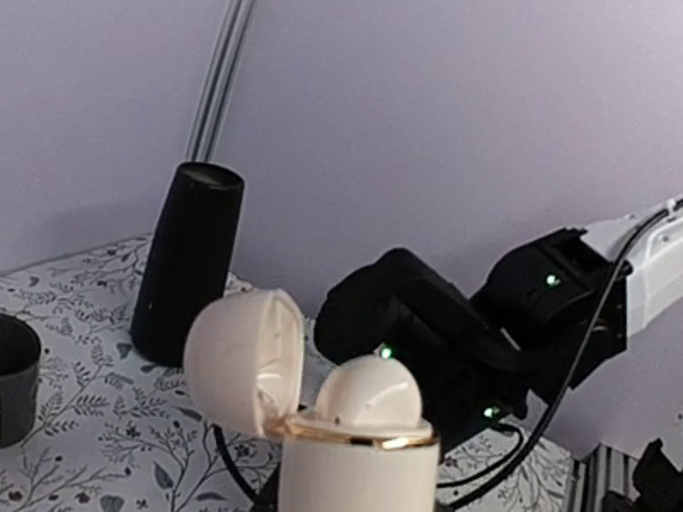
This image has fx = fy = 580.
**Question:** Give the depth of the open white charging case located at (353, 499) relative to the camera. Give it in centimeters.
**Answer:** 6.7 centimeters.

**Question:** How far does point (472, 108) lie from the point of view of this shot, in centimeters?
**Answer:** 71.8 centimeters.

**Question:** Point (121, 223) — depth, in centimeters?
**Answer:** 82.5 centimeters.

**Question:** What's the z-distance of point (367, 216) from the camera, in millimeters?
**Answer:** 815 millimeters.

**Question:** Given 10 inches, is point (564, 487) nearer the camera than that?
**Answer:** Nope.

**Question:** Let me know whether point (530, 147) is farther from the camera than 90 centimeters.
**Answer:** Nope.

